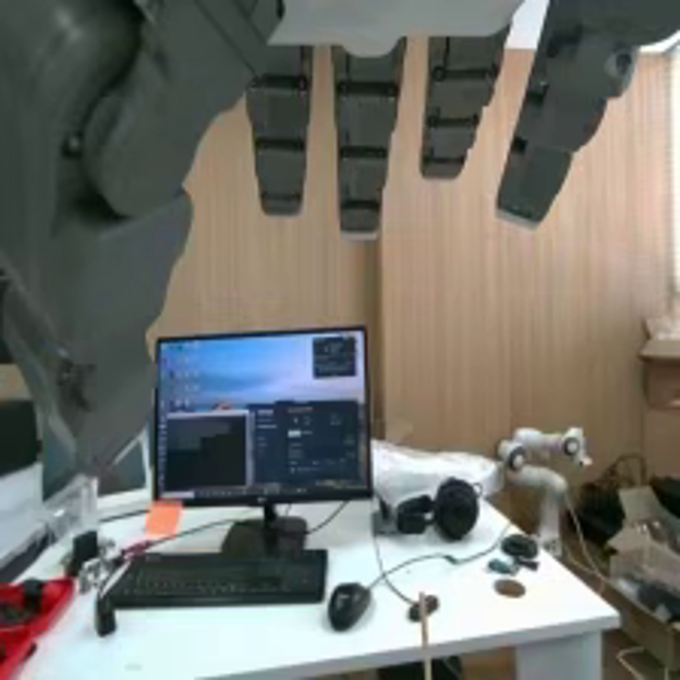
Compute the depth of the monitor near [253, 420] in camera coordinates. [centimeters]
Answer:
102.7 centimeters, roughly.
